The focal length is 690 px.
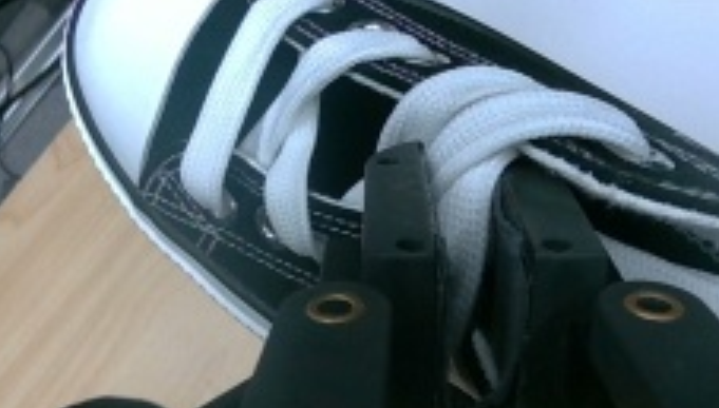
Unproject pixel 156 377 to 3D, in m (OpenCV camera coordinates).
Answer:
(-0.119, 0.103, 0.412)

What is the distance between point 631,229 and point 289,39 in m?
0.087

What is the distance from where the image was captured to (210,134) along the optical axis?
0.523 feet

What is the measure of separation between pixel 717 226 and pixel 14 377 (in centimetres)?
44.2

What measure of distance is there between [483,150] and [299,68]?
5.5 cm

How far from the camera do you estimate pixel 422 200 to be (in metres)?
0.098

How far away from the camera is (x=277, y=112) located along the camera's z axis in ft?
0.505

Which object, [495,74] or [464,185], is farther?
[495,74]

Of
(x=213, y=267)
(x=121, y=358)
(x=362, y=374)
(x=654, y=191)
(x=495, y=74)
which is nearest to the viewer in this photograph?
(x=362, y=374)

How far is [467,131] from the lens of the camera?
0.384 ft

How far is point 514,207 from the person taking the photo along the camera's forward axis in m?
0.097

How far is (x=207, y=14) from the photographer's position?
0.169 m

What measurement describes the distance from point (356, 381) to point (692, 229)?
6.6 centimetres

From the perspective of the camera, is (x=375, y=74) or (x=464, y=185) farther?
(x=375, y=74)

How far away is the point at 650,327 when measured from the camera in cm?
7.2

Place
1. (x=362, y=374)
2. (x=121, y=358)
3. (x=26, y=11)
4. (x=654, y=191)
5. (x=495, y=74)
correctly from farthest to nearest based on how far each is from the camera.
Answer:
(x=26, y=11) → (x=121, y=358) → (x=495, y=74) → (x=654, y=191) → (x=362, y=374)

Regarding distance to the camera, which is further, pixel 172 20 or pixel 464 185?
pixel 172 20

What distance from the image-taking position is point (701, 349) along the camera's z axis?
67 millimetres

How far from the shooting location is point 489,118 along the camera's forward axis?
11.6 centimetres

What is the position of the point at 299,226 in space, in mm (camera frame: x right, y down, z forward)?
(-12, 5, 143)

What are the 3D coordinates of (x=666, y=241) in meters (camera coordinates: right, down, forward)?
(0.050, 0.006, 0.109)

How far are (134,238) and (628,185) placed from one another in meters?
0.376

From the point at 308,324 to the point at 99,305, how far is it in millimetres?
391
